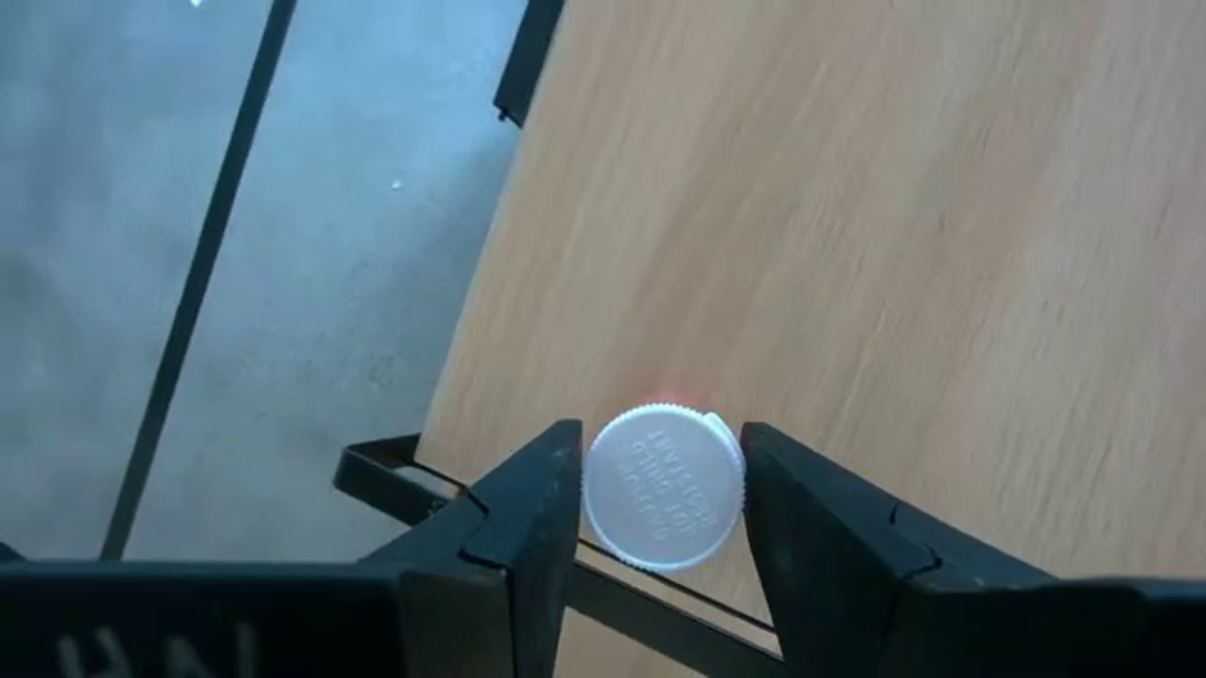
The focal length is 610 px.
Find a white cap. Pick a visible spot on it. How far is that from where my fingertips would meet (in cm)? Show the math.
Where the fingertips would meet: at (664, 451), depth ≈ 11.0 cm
White cap: at (664, 473), depth ≈ 10.4 cm
Ahead = object depth - fingertip depth = 10.4 - 11.0 = -0.6 cm
Right of the fingertips ≈ -0.1 cm
Down from the fingertips ≈ 0.3 cm
Straight-line distance = √(ahead² + right² + down²) = √((-0.6)² + (-0.1)² + 0.3²) = 0.7 cm
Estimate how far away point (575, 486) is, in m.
0.091
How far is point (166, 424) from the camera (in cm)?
143.8
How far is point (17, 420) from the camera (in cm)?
158.2
